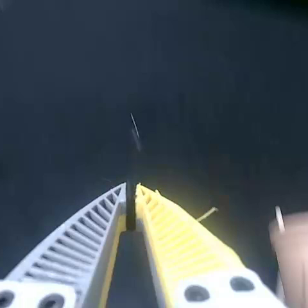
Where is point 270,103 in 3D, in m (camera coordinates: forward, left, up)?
(0.360, -0.144, 0.063)

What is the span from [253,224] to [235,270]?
0.198 meters

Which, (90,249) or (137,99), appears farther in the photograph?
(137,99)

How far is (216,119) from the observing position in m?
0.348

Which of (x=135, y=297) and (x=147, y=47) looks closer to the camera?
(x=135, y=297)

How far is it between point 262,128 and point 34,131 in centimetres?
25.4

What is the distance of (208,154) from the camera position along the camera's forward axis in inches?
12.57

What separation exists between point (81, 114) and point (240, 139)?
0.596 feet

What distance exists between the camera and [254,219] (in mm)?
267

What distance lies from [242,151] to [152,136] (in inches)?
4.04

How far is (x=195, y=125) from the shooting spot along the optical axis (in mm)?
344

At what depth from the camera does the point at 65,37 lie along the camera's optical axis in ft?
1.130

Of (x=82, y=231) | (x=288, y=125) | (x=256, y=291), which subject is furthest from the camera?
(x=288, y=125)

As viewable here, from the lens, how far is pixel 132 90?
1.147 ft

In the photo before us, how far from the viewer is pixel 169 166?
31.2 cm

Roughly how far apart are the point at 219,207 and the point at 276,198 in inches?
2.20

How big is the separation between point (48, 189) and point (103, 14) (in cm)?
21.6

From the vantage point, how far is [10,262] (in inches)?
10.37

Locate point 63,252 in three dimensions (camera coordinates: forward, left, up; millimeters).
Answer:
(91, 28, -30)

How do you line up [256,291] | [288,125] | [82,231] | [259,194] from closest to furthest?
[256,291] < [82,231] < [259,194] < [288,125]

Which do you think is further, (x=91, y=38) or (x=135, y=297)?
(x=91, y=38)

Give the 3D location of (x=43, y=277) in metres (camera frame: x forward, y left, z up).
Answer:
(0.080, 0.030, -0.033)

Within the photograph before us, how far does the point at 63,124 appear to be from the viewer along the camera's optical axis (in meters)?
0.324
